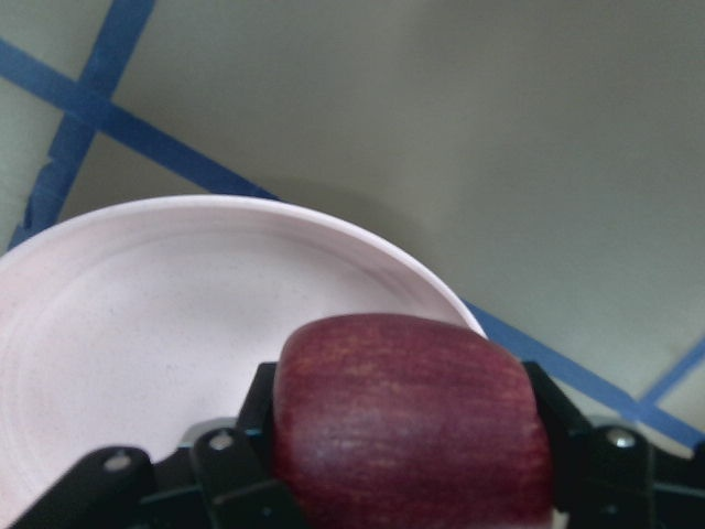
> How far is the point at (182,467) from where the picture was taken?
[A] 15.1 centimeters
[B] 4.4 centimeters
[C] 6.7 centimeters
[D] 10.0 centimeters
D
> Does the point at (422,464) appear deeper in the image than the point at (161,170)?
[A] Yes
[B] No
B
> What distance separates the point at (150,172) from the camera?
[A] 11.2 centimeters
[B] 24.6 centimeters
[C] 16.6 centimeters
C
> Quick check: how far is the point at (182,467) from the point at (150,172)?
[A] 17.9 centimeters
[B] 10.1 centimeters
B
> Which of the two, the point at (323,374) or the point at (109,31), is further from the camera?
[A] the point at (109,31)
[B] the point at (323,374)
A
> Tell me how far it is between the point at (323,374) and the point at (422,464).
3.0 centimeters
> Depth of the point at (3,222) from the viewer?
[A] 32.3 centimeters
[B] 61.4 centimeters
[C] 17.0 centimeters
[D] 8.9 centimeters
C
> How distant is the point at (109,31) from the point at (3,222)?
[A] 10.9 centimeters
[B] 7.3 centimeters
B
